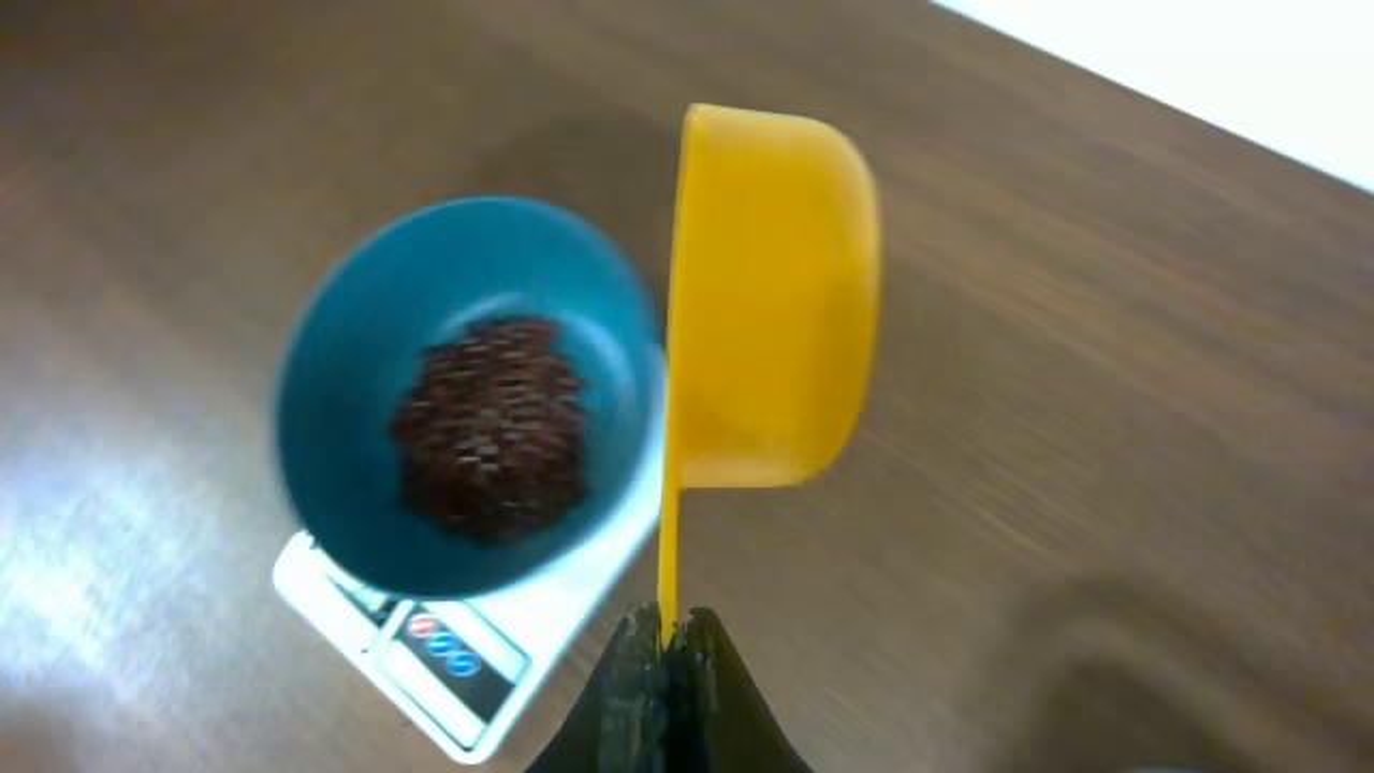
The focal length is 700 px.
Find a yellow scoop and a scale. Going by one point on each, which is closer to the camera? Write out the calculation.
Yellow scoop: pixel (776, 232), depth ~ 10.4 cm
Scale: pixel (456, 658), depth ~ 33.7 cm
Comparison: 10.4 < 33.7
Answer: yellow scoop
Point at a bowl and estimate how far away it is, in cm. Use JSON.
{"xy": [488, 258], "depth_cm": 33.0}
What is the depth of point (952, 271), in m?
0.371
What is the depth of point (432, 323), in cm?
35.0
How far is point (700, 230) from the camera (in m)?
0.103
